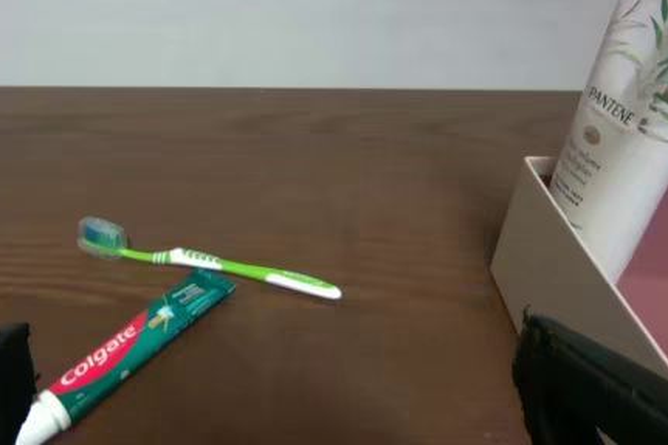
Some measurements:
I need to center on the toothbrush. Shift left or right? left
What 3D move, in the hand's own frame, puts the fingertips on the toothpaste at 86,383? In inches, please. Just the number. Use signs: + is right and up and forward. -3.6, -5.5, 4.3
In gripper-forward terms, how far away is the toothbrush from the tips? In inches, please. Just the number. 9.0
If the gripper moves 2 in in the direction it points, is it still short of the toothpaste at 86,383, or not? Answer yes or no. yes
